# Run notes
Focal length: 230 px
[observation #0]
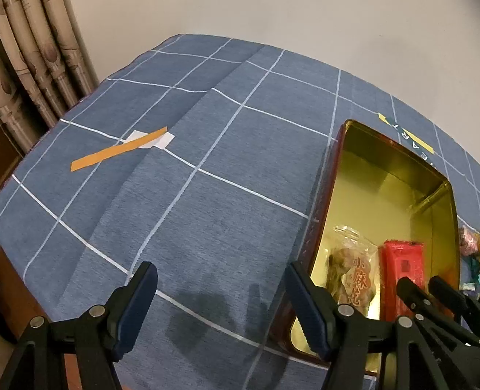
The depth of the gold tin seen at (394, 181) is 24.4 centimetres.
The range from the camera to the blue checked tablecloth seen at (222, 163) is 23.5 centimetres.
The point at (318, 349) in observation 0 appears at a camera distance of 6.5 centimetres.
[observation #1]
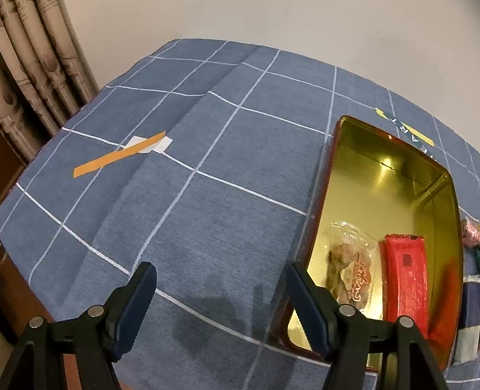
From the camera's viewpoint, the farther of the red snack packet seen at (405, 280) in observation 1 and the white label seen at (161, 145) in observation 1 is the white label.
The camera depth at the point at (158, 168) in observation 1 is 22.2 centimetres.
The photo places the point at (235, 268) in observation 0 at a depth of 17.9 centimetres.
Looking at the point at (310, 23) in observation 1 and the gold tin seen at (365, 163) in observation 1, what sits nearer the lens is the gold tin seen at (365, 163) in observation 1.
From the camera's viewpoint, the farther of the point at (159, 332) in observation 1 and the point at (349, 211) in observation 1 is the point at (349, 211) in observation 1.
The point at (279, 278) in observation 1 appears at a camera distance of 17.8 centimetres.
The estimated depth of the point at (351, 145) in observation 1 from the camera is 25.1 centimetres.
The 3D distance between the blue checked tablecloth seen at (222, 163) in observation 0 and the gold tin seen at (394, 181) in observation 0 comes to 22.0 centimetres.
